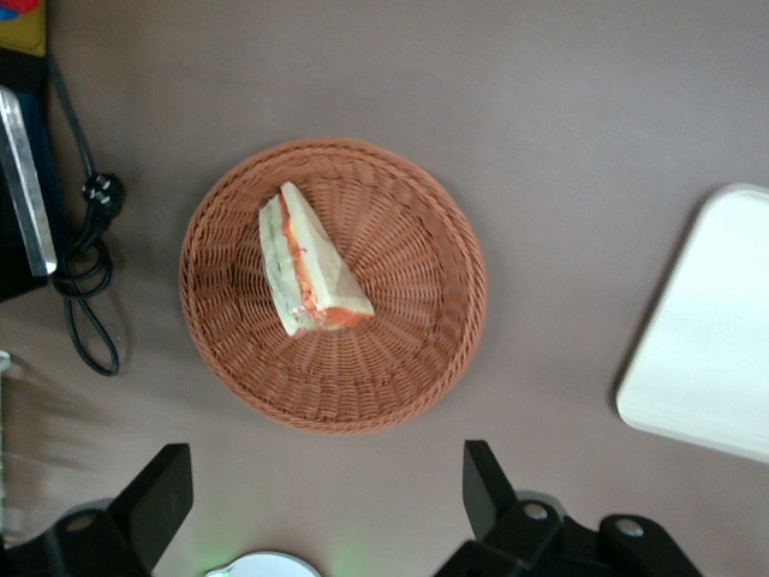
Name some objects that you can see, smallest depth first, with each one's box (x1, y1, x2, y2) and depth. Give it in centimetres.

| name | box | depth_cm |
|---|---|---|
| wrapped sandwich | [260, 183, 374, 335] | 37.6 |
| black power cord | [48, 55, 125, 376] | 45.0 |
| brown wicker basket | [180, 138, 487, 434] | 46.3 |
| white plastic tray | [616, 184, 769, 462] | 49.3 |

